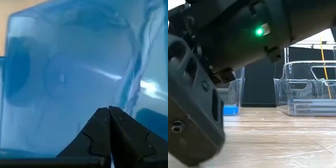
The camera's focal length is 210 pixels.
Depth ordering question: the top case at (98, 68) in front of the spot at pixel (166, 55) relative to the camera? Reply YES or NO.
NO
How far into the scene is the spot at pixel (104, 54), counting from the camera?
roughly 16.4 centimeters
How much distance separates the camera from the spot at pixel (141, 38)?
roughly 14.7 centimeters
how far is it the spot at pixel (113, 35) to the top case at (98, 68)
roughly 2.8 centimeters
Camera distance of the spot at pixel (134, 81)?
roughly 14.7 centimeters
